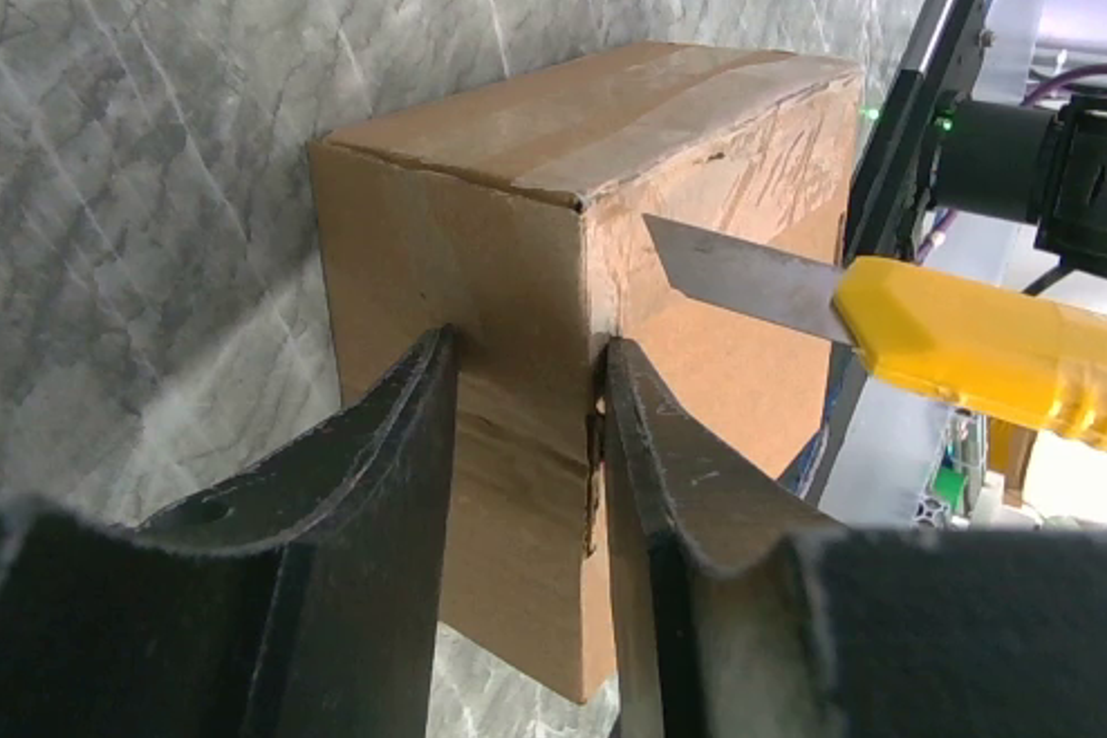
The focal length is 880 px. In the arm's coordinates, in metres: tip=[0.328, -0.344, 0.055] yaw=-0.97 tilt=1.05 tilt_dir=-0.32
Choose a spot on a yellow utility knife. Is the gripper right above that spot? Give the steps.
Yellow utility knife: at (1038, 373)
Where the gripper would land: (355, 295)
Error right in the picture ≈ 0.009 m
Error up in the picture ≈ 0.016 m (as if seen from straight overhead; perspective puts the point's pixel below the landing spot)
Picture right, in the arm's axes = (cos(yaw), sin(yaw)) = (cos(-0.97), sin(-0.97)) = (0.565, -0.825)
Picture up, in the arm's axes = (-sin(yaw), cos(yaw)) = (0.825, 0.565)
Move = error right * picture right + error up * picture up = 0.009 * (0.565, -0.825) + 0.016 * (0.825, 0.565) = (0.018, 0.002) m
Target = tip + move = (0.328, -0.344) + (0.018, 0.002) = (0.346, -0.342) m
Length of the move = sqrt(0.018^2 + 0.002^2) = 0.018 m
Lined up (within 0.02 m)? 0.018 < 0.02, so yes
